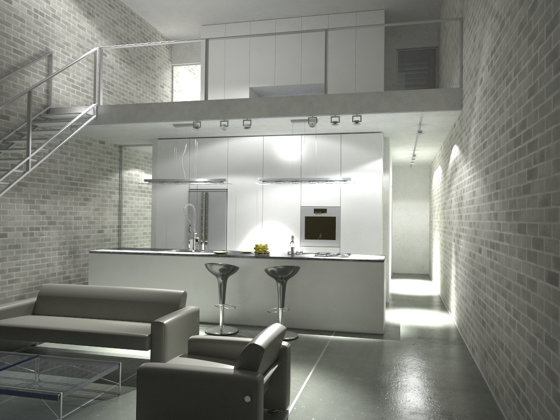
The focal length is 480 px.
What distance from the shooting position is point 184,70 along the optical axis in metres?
12.4

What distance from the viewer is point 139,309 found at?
5252 millimetres

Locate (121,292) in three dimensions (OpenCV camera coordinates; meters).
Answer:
(-1.76, 0.92, 5.39)

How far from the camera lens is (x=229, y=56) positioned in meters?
11.2

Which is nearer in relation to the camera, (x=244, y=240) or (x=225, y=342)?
(x=225, y=342)

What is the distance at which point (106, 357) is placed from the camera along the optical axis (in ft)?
17.0

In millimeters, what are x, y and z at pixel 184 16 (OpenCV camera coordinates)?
(-2139, -4334, 10872)

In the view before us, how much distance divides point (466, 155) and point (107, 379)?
4.82 m

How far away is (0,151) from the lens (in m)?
6.97

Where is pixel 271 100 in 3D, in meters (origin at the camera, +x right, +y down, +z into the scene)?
(-0.13, -1.62, 7.15)

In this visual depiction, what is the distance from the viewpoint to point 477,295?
16.9ft

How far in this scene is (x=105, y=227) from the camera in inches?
381

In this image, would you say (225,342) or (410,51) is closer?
(225,342)

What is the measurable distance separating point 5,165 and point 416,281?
9.00 meters

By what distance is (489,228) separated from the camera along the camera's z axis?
14.7ft

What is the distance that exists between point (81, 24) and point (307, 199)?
17.2ft

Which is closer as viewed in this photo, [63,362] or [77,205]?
[63,362]

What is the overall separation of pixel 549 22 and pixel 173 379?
309 centimetres

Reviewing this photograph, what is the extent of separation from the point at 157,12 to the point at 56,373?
8.88 metres

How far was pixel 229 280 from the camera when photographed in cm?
684

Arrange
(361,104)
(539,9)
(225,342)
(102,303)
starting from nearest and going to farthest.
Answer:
1. (539,9)
2. (225,342)
3. (102,303)
4. (361,104)

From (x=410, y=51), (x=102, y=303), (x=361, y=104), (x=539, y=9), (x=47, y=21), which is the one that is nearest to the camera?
(x=539, y=9)

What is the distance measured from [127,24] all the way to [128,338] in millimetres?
8022
